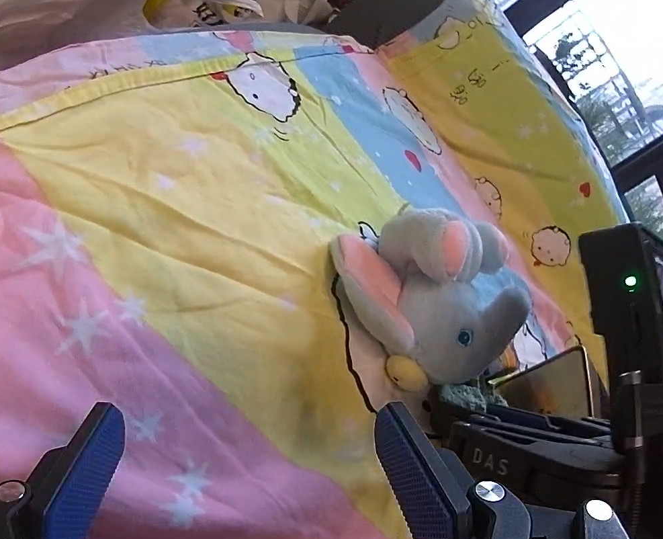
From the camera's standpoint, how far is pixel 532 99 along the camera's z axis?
1.693ft

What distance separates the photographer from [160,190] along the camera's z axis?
16.2 centimetres

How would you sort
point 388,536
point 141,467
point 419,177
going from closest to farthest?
point 141,467
point 388,536
point 419,177

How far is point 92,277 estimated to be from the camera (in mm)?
124

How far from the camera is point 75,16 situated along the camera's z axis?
0.957 feet

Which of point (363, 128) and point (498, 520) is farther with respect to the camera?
point (363, 128)

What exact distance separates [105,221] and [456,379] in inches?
7.44

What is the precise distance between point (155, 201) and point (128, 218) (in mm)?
16

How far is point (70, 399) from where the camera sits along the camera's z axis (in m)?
0.101

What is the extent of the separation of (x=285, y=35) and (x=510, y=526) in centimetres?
36.0

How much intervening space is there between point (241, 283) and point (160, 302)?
0.134ft

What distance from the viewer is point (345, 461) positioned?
17.3 cm

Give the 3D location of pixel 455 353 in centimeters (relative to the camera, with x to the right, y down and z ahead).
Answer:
(6.6, 4.2, 20.6)

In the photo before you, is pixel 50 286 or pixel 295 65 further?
pixel 295 65

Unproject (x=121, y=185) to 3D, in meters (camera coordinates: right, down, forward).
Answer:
(-0.082, -0.035, 0.148)

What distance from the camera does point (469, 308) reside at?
208 mm

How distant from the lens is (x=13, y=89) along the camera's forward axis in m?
0.128
